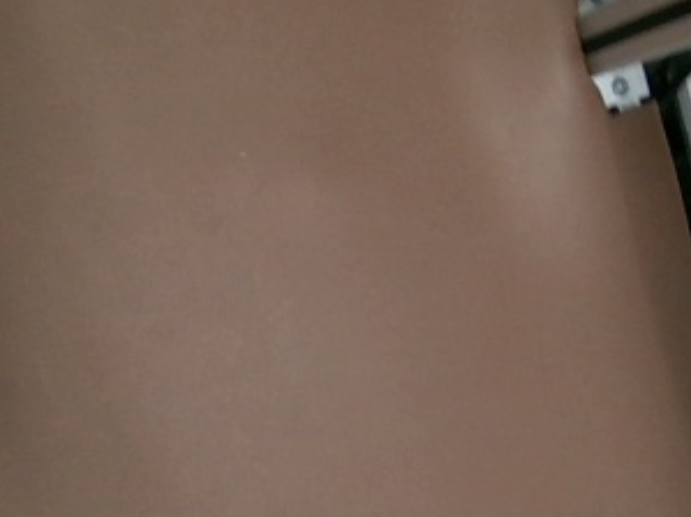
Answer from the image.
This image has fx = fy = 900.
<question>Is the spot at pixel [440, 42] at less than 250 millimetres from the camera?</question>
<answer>no</answer>
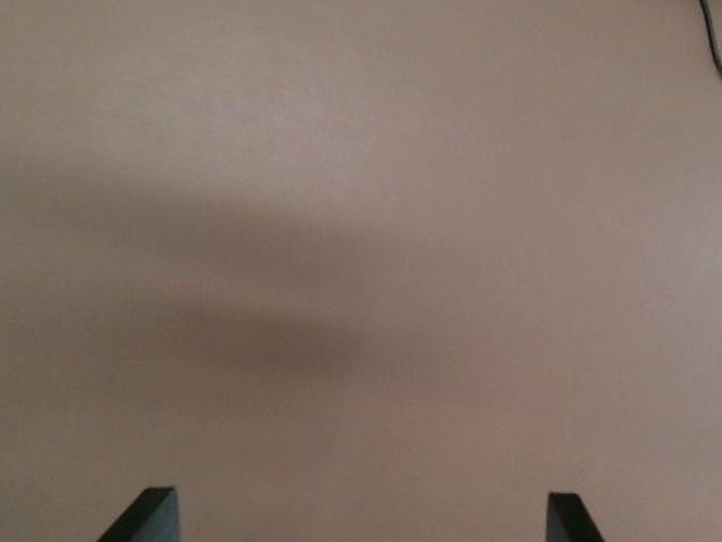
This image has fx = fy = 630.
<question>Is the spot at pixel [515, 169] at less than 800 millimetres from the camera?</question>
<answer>yes</answer>
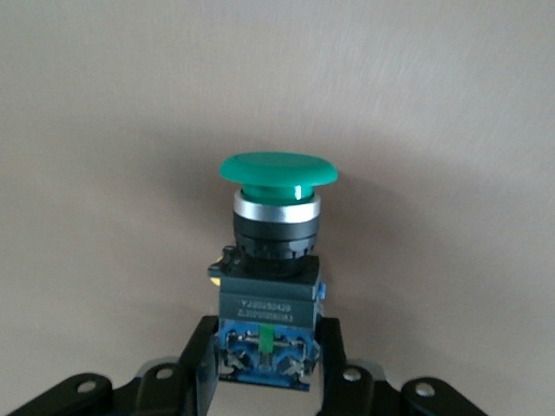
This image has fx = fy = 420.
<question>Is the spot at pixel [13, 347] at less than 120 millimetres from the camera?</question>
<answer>no</answer>
